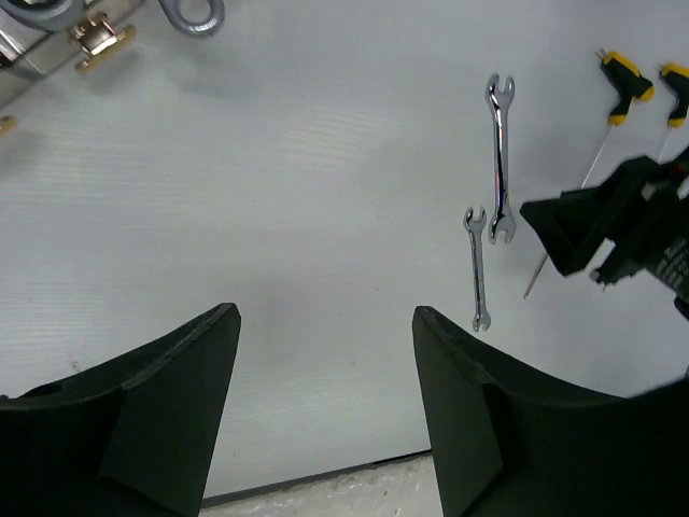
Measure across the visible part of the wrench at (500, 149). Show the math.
Physical span ≈ 12.9 cm
Edge pixels: (500, 90), (501, 230)
Span in pixels = √((501 − 500)² + (230 − 90)²) = 140 px
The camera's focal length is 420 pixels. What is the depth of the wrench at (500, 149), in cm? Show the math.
Distance = focal length × physical span / span in pixels = 420 × 12.9 / 140 = 38.7 cm
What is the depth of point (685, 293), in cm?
26.0
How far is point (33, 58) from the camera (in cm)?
23.3
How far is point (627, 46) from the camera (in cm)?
41.0
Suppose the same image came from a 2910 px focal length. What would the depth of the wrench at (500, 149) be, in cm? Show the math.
Distance = focal length × physical span / span in pixels = 2910 × 12.9 / 140 = 268.1 cm
